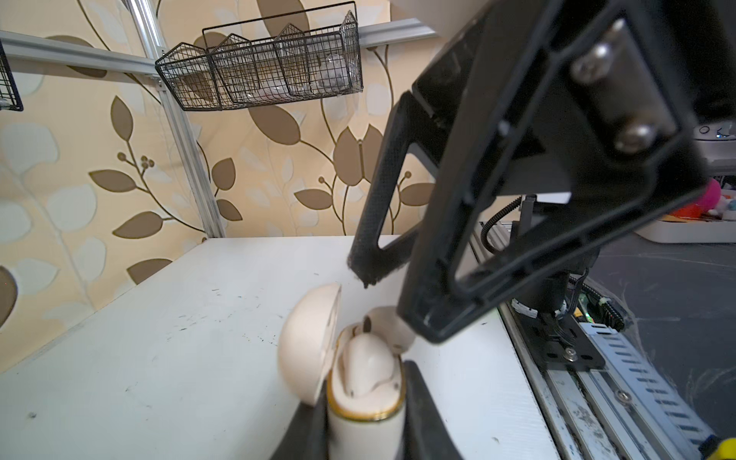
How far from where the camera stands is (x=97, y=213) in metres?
0.51

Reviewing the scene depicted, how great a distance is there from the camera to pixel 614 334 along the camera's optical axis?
0.32 metres

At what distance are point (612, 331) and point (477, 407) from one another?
0.22 meters

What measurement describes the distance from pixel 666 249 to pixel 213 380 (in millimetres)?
771

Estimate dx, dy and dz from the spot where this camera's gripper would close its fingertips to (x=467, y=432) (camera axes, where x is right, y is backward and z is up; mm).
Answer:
(96, -150, -130)

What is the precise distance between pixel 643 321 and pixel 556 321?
11.6 centimetres

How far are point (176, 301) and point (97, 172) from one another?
297 millimetres

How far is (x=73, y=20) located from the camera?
482 millimetres

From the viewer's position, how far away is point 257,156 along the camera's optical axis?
0.70m

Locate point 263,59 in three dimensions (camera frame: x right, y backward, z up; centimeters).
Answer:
(-22.5, -55.4, 34.3)

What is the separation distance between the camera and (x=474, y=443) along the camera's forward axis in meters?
0.24

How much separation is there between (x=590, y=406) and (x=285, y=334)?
0.34 meters

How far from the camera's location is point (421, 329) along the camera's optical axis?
0.06m

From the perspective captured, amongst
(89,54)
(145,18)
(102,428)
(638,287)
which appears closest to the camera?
(102,428)

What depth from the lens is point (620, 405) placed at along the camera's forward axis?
0.25 meters

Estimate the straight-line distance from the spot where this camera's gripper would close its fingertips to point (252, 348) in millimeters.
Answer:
330

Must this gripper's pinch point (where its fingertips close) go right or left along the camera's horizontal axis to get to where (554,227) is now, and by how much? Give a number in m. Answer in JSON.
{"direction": "right", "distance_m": 0.051}

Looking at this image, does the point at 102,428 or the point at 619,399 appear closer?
the point at 619,399

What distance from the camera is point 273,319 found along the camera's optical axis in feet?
1.34

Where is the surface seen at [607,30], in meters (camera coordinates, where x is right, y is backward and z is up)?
(0.048, -0.051, 0.037)

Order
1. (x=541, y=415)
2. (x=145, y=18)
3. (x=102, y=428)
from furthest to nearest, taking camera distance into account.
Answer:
1. (x=145, y=18)
2. (x=102, y=428)
3. (x=541, y=415)

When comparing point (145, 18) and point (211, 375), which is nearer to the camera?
point (211, 375)

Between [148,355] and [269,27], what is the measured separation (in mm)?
631

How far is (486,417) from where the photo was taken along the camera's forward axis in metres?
0.26

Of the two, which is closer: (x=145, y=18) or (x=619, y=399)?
(x=619, y=399)

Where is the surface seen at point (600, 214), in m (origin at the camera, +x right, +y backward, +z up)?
(0.058, -0.064, 0.004)

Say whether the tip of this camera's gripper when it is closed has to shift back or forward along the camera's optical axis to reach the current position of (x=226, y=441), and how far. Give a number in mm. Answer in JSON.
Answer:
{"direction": "forward", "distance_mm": 163}
